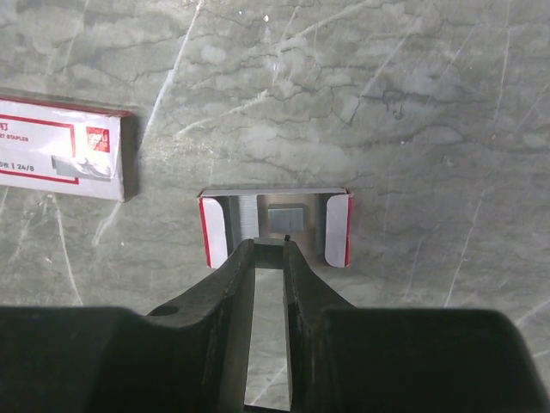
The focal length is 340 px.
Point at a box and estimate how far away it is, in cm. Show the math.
Position in the image: (58, 146)
Edge pixels: (56, 191), (67, 105)
Apparent span = √((67 - 56)² + (191 - 105)²) = 87 px
Physical span ≈ 4.0 cm
Depth = focal length × physical span / apparent span = 340 × 4.0 / 87 = 15.6 cm
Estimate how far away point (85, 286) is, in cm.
18.8
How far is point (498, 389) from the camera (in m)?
0.029
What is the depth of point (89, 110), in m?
0.143
